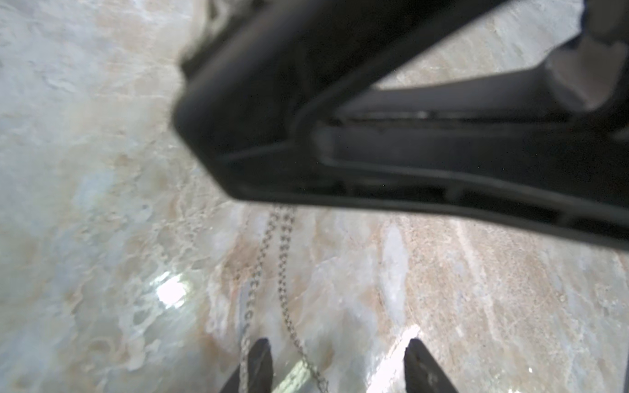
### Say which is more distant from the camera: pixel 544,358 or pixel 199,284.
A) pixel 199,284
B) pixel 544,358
B

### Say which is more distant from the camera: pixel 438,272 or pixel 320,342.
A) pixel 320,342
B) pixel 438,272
B

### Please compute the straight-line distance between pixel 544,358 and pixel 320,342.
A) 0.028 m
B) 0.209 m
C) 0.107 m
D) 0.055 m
C

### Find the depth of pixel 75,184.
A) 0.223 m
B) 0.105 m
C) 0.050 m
B

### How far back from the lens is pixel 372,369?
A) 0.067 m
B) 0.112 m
B

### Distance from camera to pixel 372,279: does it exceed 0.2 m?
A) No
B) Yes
A

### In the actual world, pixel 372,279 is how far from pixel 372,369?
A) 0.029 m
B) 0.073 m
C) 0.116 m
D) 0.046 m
A

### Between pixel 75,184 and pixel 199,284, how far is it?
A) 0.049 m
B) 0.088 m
A

